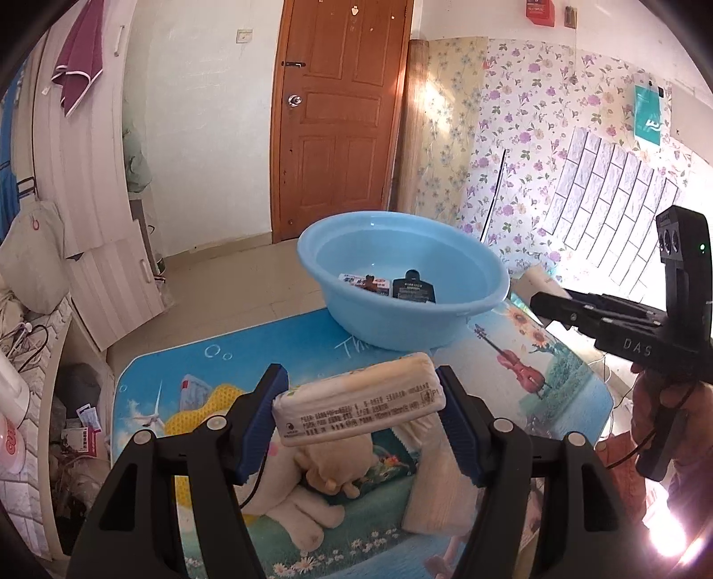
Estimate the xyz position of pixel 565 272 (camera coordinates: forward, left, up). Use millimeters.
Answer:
(1089, -1050, 126)

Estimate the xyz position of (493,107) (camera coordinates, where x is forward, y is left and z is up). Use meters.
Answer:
(1.100, -0.753, 1.056)

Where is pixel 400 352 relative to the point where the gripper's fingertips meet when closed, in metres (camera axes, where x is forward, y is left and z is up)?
(0.174, -0.049, -0.028)

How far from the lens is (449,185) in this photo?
157.0cm

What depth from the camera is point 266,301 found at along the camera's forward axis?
1.22 metres

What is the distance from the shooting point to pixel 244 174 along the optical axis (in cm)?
131.4

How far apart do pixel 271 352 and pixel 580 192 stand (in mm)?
1409

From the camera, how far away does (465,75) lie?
1.13 m

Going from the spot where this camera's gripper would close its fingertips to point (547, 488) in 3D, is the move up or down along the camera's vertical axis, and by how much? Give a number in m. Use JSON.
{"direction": "down", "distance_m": 0.024}

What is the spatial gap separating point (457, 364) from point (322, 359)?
155 millimetres

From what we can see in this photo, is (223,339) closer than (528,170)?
Yes

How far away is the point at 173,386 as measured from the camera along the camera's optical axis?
0.23m

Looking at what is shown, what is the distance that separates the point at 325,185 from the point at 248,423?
1.74 m

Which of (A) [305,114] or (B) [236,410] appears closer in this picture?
(B) [236,410]

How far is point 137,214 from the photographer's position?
0.87m

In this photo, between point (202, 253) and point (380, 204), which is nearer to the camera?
point (202, 253)

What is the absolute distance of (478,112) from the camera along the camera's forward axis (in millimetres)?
1190

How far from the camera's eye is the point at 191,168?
111.2 centimetres

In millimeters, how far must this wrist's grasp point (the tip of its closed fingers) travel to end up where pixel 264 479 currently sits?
98

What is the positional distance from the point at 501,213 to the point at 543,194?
0.941 feet

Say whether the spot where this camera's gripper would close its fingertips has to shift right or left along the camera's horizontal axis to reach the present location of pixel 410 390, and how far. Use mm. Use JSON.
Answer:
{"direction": "right", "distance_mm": 19}

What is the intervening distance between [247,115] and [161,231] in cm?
78.0

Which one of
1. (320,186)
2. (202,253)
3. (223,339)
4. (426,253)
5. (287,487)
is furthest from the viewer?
(320,186)

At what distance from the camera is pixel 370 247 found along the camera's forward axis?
416 mm

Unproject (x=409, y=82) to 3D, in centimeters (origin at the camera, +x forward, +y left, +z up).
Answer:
(139.3, -34.9, 145.2)

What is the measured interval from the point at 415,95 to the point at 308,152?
2.711ft

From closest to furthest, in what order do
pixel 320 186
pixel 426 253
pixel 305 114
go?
1. pixel 426 253
2. pixel 305 114
3. pixel 320 186
